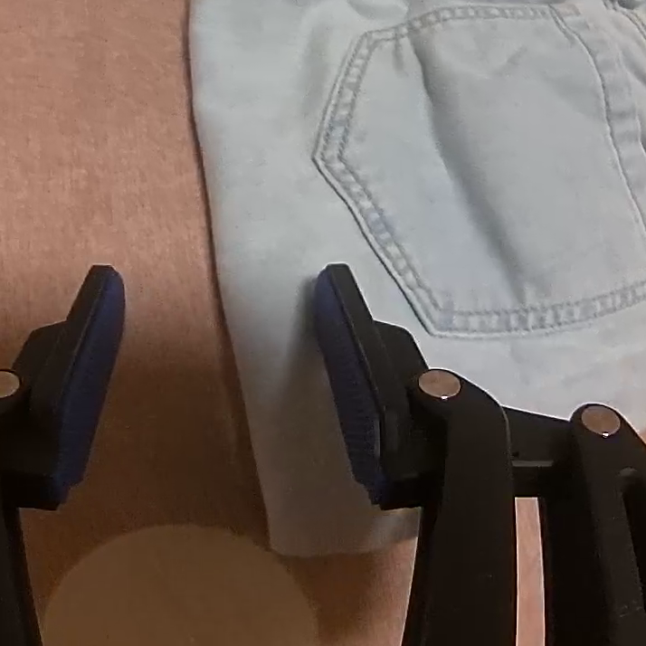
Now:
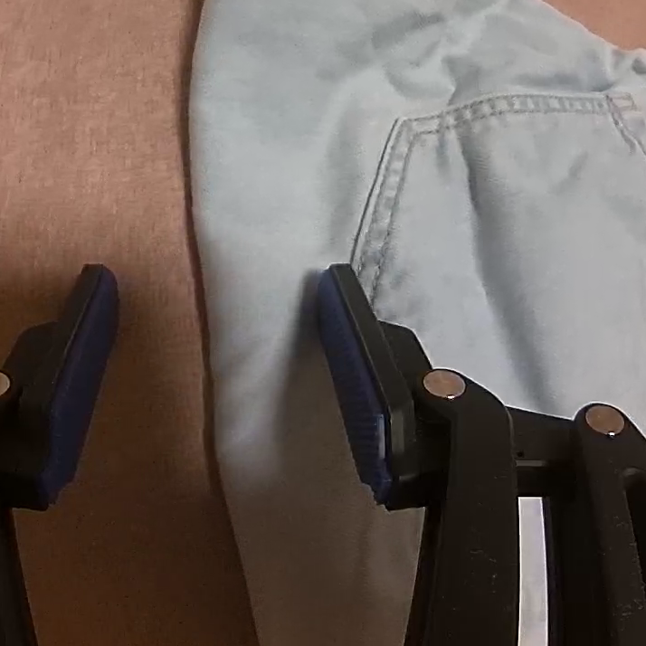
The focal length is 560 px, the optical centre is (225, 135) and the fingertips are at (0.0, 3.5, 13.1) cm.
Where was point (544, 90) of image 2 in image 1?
[485, 2]
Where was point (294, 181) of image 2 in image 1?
[271, 75]
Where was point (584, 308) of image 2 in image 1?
[534, 171]
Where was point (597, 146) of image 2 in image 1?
[537, 41]
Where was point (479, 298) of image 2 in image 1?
[437, 167]
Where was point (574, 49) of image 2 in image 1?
out of view
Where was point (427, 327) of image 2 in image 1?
[386, 180]
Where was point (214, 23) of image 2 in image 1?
out of view
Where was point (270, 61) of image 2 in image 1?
out of view
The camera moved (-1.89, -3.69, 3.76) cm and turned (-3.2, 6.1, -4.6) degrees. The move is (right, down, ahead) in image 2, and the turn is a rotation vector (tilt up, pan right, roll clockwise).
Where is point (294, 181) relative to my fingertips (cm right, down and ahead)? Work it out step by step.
Match in image 1: (271, 75)
Lens distortion: small
Without the rotation = (271, 75) rotated by (3.2, -6.1, 4.6) degrees = (217, 45)
Shift in y = 45 − 181 = -136 px
Pixels from centre = 45 − 135 = -90 px
Depth = (focal length × move down − pixels from centre × move ahead) / shift = (560 × (-3.69) − (-90) × 3.76) / (-136) = (-2066.4 − (-338.4)) / (-136) = -1728 / (-136) = 12.7 cm
Right of the camera = (x − centre x) × depth / focal length = (294 − 225) × 12.7 / 560 = 1.6 cm
Down from the camera = (y − centre y) × depth / focal length = (181 − 135) × 12.7 / 560 = 1.0 cm
Offset = (right, down, depth) − fingertips = (1.6, 1.0, 12.7) − (0.0, 3.5, 13.1) = (1.6, -2.5, -0.4) cm
Between the fingers? no
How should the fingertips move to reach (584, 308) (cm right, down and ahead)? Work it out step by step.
Match in image 1: (534, 171)
Lens distortion: too large to triangulate
Depth ≈ 11.5 cm
Right of the camera ≈ 9.1 cm
Down from the camera ≈ 4.4 cm
Offset = (right, down, depth) − fingertips = (9.1, 4.4, 11.5) − (0.0, 3.5, 13.1) = (9.1, 0.9, -1.6) cm
Between the fingers? no
